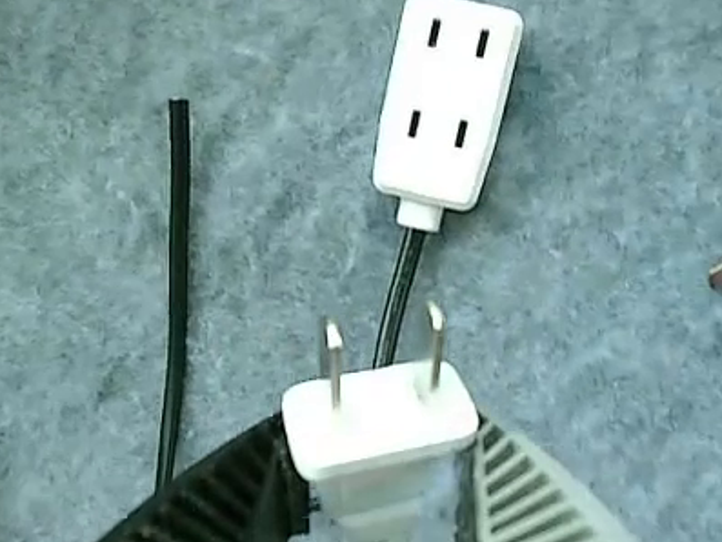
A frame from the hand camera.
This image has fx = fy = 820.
Of the white two-prong plug and the white outlet socket, which lies nearer to the camera?
Answer: the white two-prong plug
